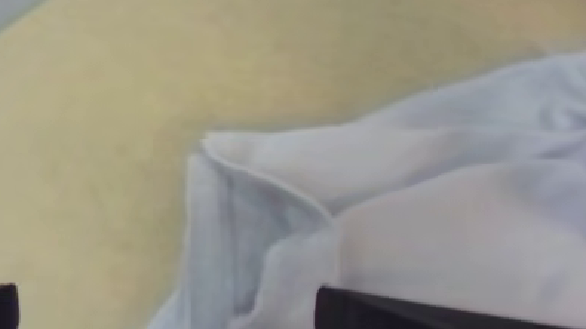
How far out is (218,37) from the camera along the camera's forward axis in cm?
27.1

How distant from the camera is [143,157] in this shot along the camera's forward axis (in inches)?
9.10

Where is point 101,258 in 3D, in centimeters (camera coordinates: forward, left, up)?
(20.4, 8.0, -4.1)

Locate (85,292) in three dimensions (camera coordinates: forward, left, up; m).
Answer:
(0.196, 0.085, -0.054)

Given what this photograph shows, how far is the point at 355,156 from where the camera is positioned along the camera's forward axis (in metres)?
0.20

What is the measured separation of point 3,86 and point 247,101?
0.473ft

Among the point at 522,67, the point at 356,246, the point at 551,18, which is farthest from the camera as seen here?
the point at 551,18

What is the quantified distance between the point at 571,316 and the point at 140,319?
0.579ft

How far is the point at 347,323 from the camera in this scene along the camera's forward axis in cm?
9.8

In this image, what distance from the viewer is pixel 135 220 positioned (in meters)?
0.21

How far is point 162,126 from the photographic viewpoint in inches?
9.45

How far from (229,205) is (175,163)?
0.161 feet

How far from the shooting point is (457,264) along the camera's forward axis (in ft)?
0.63

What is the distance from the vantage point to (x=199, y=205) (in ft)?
0.63

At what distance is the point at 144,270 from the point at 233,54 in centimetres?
12.3

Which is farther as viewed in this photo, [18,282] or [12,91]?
[12,91]

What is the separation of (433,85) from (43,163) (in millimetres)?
199

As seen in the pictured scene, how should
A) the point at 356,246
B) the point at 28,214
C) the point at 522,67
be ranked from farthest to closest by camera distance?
the point at 522,67 > the point at 28,214 > the point at 356,246

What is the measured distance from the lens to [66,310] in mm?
191

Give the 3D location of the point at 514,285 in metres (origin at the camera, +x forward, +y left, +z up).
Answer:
(0.188, -0.091, -0.046)

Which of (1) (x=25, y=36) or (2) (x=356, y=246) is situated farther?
(1) (x=25, y=36)

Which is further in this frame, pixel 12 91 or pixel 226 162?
pixel 12 91

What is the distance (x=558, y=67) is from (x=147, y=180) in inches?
8.22
